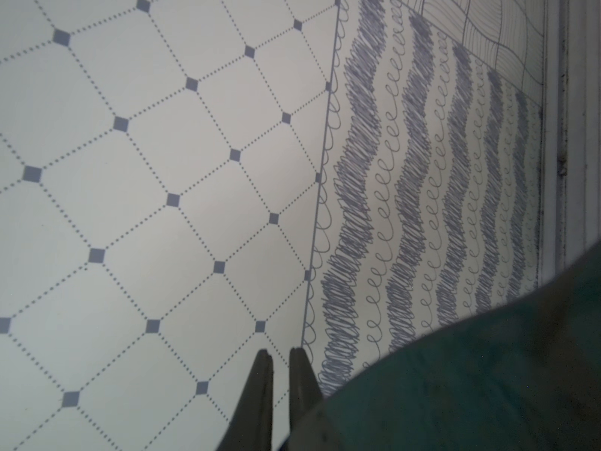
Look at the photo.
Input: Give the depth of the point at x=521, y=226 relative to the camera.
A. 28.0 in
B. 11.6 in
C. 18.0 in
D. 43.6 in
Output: B. 11.6 in
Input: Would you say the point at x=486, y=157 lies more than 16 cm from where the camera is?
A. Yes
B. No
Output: A. Yes
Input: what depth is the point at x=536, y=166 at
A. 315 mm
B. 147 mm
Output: A. 315 mm
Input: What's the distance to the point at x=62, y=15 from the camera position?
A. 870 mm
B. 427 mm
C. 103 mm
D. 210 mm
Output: C. 103 mm
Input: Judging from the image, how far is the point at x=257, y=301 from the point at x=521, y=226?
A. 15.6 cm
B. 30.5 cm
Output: B. 30.5 cm
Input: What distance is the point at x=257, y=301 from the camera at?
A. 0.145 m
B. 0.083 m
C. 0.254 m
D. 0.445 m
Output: A. 0.145 m
